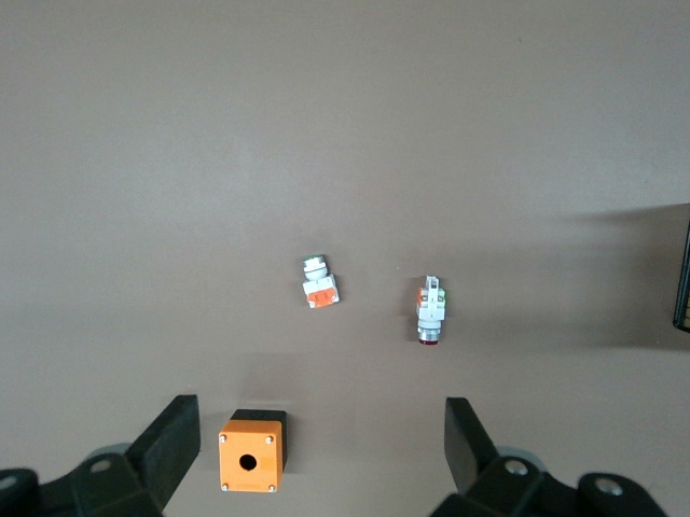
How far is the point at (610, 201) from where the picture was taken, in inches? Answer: The point at (610, 201) sits about 20.2 inches away.
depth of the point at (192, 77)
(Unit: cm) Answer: The depth is 52.1 centimeters.
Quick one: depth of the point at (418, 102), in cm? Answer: It's about 51.1 centimeters away.
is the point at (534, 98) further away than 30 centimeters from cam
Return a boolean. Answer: true
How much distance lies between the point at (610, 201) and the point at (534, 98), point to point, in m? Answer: It's about 0.159 meters.
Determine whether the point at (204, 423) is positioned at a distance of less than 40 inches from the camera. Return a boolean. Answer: true
